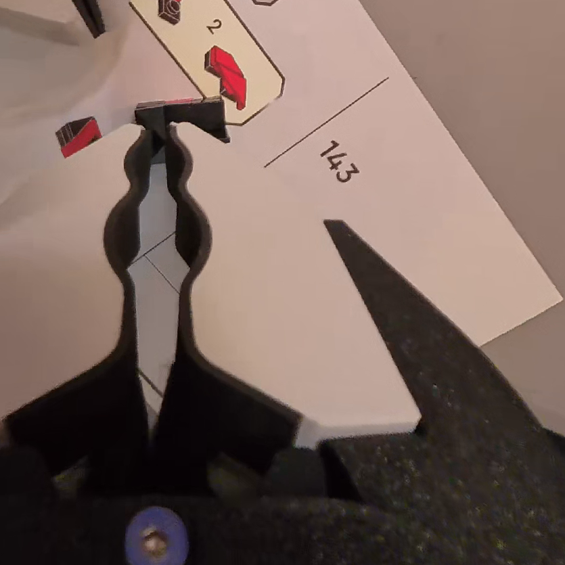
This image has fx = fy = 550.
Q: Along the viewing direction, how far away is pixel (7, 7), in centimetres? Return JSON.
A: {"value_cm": 8.5}
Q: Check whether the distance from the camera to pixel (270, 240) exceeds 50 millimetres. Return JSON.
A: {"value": true}
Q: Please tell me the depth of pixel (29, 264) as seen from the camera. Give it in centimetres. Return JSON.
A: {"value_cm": 8.0}
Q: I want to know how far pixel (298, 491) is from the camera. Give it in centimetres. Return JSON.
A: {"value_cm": 6.5}
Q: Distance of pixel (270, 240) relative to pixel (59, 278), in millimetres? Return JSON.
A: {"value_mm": 35}
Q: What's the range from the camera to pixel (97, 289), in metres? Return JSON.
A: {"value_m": 0.079}
